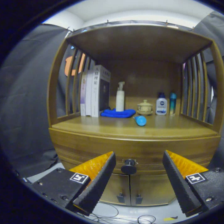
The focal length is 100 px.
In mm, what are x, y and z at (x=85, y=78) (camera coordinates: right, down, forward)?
(-149, -194, 482)

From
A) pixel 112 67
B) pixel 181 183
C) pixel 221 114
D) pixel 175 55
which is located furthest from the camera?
pixel 112 67

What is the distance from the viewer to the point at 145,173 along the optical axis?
21.2 cm

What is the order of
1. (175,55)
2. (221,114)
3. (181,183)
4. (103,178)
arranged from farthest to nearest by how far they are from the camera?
(175,55), (221,114), (103,178), (181,183)

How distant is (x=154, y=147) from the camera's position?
0.662 ft

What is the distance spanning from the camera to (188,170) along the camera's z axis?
0.066m

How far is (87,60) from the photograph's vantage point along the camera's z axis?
0.493 m

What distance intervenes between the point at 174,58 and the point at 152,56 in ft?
0.411

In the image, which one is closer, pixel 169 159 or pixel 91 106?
pixel 169 159

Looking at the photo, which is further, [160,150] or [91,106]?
[91,106]

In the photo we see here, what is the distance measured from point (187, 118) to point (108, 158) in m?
0.481

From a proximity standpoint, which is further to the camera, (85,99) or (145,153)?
(85,99)

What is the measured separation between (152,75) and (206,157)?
621mm

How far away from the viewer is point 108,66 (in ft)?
2.120

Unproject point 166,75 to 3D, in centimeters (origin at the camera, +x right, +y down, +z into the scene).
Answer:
(34.9, -29.3, 56.1)

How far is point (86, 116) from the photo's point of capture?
49.2 cm

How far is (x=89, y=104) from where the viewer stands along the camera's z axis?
1.617ft

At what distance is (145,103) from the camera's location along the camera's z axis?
1.929ft

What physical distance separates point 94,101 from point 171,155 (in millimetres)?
427

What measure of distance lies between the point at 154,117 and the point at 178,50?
418mm

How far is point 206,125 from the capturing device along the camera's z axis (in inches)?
9.13

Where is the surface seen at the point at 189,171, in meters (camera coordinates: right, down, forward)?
(0.075, 0.076, 0.064)

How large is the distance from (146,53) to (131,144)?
0.478 metres
